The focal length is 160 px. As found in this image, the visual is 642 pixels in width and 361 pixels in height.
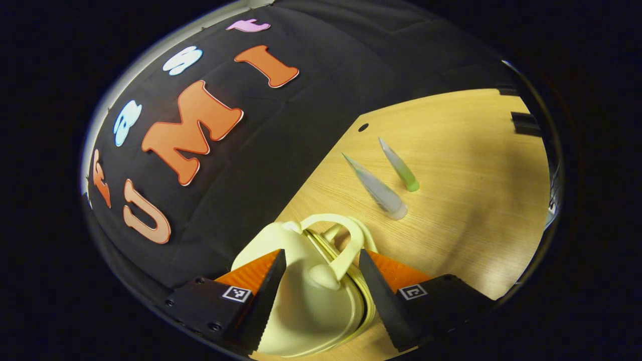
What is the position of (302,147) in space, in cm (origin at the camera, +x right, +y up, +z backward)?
(-7.8, 17.9, -67.5)

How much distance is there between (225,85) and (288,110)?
307mm

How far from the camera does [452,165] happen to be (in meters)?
0.234

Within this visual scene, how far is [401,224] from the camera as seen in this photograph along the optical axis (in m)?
0.254

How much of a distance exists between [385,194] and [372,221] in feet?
0.405

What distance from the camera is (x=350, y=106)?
698mm

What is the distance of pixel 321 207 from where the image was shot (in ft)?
1.641

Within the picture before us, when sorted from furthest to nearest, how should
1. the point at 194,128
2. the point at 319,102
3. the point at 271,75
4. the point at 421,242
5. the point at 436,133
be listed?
the point at 319,102 → the point at 271,75 → the point at 194,128 → the point at 436,133 → the point at 421,242

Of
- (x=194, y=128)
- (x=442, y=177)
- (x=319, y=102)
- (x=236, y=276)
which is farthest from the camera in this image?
(x=319, y=102)

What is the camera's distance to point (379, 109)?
649 millimetres

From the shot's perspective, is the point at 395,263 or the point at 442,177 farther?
the point at 442,177

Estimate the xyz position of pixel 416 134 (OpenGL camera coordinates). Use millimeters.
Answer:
(268, 158, -375)

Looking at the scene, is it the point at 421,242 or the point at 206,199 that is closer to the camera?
the point at 421,242

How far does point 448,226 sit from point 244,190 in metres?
0.663

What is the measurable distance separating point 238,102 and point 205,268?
92.2 cm

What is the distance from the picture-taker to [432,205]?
0.228m

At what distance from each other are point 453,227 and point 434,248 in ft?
0.155

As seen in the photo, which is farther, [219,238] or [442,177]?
[219,238]

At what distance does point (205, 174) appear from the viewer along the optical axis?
512 millimetres

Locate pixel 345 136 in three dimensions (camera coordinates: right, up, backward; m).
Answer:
(0.118, 0.250, -0.718)

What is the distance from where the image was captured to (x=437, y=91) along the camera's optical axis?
58.9 centimetres

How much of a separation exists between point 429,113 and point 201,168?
83.5 cm

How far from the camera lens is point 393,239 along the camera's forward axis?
245mm
